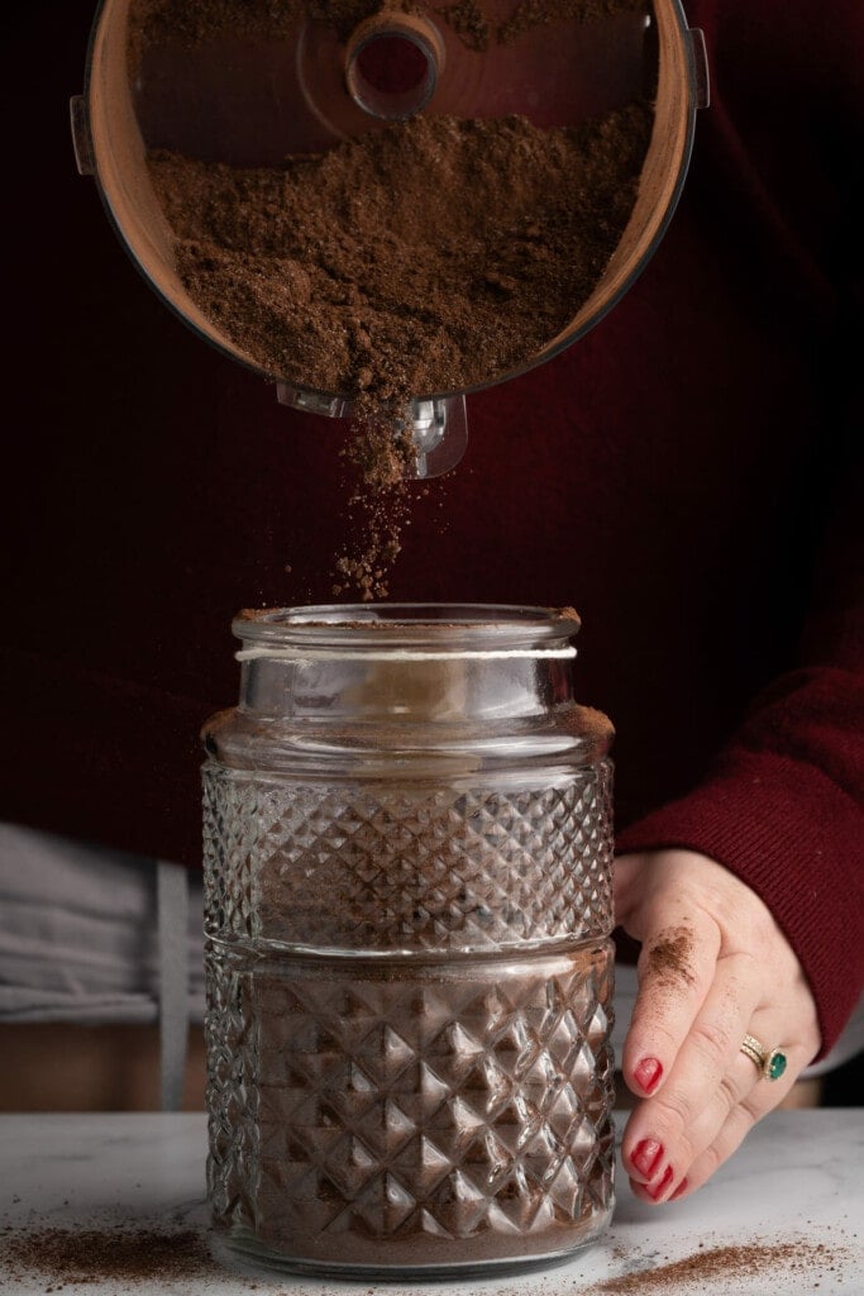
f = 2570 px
Operator: The jar rim at (409, 627) or the glass jar at (411, 940): which one's larger?
Robot: the glass jar
Operator: Measure the width of the glass jar at (411, 940) from the image. I need it in inches.
Robot: Around 5 inches across.
